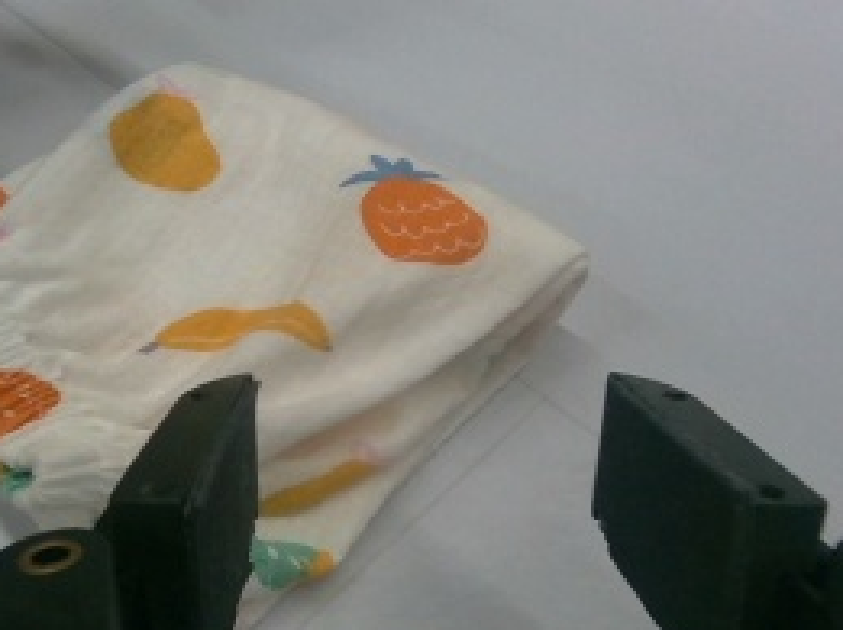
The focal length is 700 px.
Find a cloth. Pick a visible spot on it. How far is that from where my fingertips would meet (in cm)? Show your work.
Where the fingertips would meet: at (419, 427), depth ≈ 11.2 cm
Cloth: at (230, 305), depth ≈ 16.8 cm
Forward = object depth − fingertip depth = 16.8 − 11.2 = 5.6 cm
Right of the fingertips ≈ -4.1 cm
Down from the fingertips ≈ -2.6 cm
Straight-line distance = √(forward² + right² + down²) = √(5.6² + (-4.1)² + (-2.6)²) = 7.4 cm
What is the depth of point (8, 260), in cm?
16.7
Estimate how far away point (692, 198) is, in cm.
20.7
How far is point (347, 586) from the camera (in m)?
0.153
